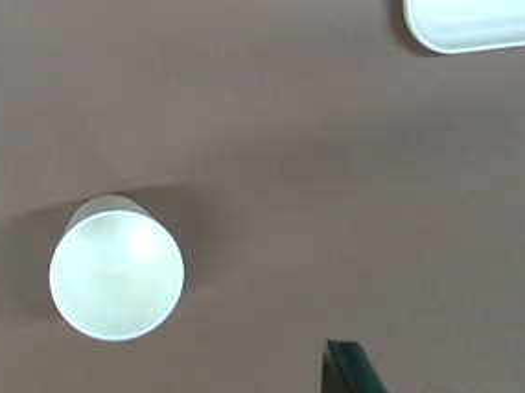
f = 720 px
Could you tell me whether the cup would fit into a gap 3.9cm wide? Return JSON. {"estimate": false}
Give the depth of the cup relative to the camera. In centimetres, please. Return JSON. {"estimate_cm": 41.2}
